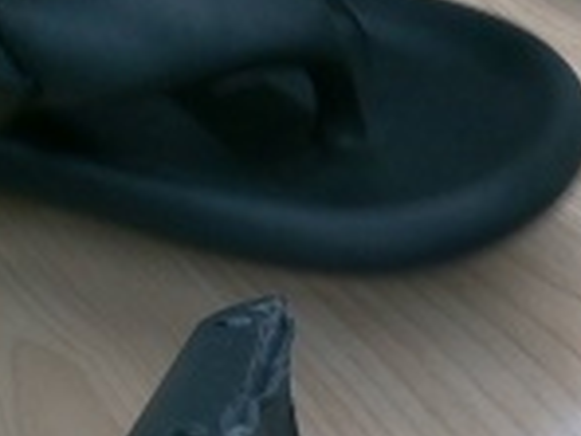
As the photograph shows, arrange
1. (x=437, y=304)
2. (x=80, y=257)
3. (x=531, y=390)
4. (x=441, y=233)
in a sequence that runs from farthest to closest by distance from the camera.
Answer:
(x=80, y=257) → (x=437, y=304) → (x=531, y=390) → (x=441, y=233)

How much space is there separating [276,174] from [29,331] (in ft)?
0.350

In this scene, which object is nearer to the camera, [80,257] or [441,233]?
[441,233]

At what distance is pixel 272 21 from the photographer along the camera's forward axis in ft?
0.611

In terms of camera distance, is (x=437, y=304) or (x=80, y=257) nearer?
(x=437, y=304)

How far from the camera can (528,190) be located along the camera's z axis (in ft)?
0.616

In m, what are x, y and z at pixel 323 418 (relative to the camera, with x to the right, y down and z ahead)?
(0.009, 0.051, 0.216)

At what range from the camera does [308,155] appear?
0.683 feet

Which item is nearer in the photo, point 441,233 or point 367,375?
point 441,233

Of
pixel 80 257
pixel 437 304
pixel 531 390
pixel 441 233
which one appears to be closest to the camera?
pixel 441 233

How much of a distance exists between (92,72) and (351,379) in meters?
0.098

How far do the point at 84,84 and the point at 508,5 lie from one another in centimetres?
17.8

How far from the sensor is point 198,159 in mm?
208

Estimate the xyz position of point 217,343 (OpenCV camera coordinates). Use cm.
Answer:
(-0.7, 1.3, 9.1)

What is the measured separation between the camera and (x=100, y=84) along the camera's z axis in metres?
0.185

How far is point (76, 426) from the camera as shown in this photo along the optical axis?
0.774ft

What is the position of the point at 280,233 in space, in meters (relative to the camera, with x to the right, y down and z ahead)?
(-0.001, 0.004, 0.183)

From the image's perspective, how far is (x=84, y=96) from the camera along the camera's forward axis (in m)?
0.187

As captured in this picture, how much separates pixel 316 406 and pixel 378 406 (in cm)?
1.7

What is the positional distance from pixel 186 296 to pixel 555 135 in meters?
0.117

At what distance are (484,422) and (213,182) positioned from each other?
3.40 inches

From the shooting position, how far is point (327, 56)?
192mm

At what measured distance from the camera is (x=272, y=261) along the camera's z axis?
18.6 cm
